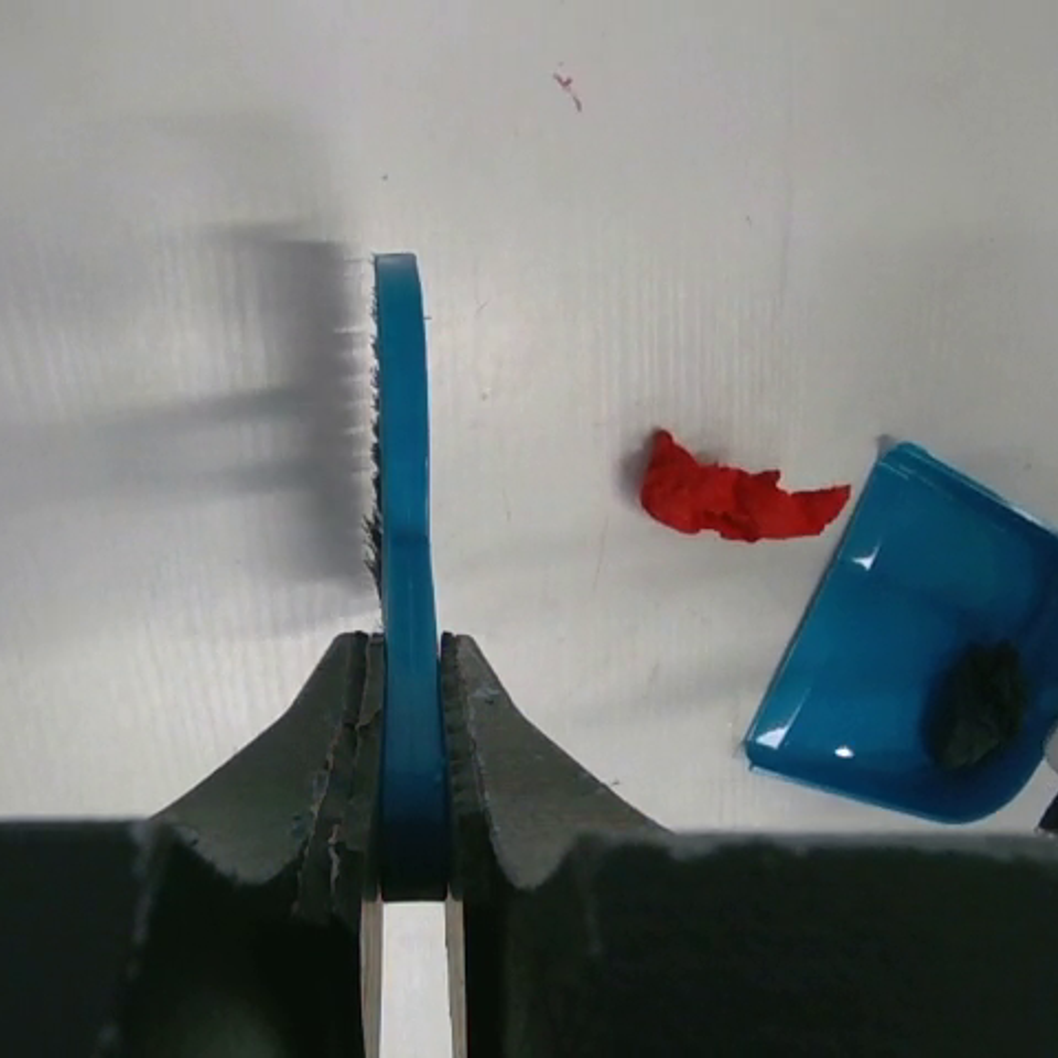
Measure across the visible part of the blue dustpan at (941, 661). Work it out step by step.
Actual size ~ 12.9 cm
Opposite edges: (874, 804), (1015, 507)
Apparent size = sqrt((1015 - 874)**2 + (804 - 507)**2) = 329 px
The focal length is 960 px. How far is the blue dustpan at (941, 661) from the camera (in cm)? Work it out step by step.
Depth = focal length * actual size / apparent size = 960 * 12.9 / 329 = 37.6 cm
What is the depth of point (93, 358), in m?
0.228
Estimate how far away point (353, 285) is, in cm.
24.9
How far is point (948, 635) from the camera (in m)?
0.385
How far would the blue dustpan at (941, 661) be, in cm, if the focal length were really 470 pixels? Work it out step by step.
Depth = focal length * actual size / apparent size = 470 * 12.9 / 329 = 18.4 cm
